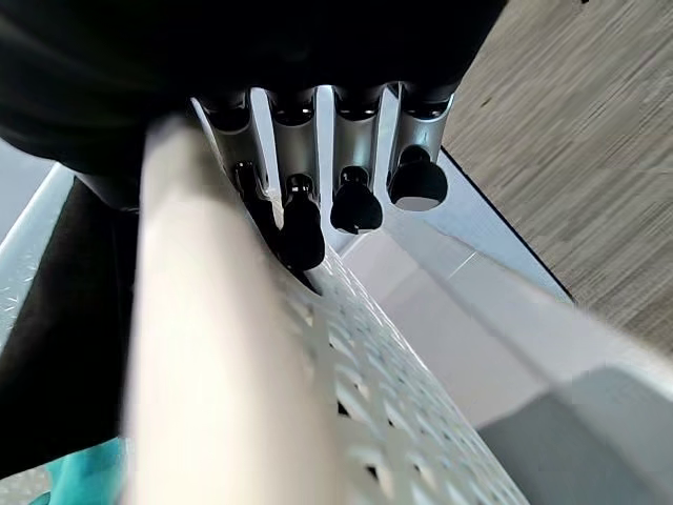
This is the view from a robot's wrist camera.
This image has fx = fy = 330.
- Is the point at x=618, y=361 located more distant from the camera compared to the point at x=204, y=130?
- yep
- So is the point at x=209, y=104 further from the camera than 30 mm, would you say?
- yep
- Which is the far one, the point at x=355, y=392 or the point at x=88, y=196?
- the point at x=88, y=196
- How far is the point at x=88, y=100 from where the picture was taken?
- 61 mm
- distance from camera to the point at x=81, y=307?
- 103 mm
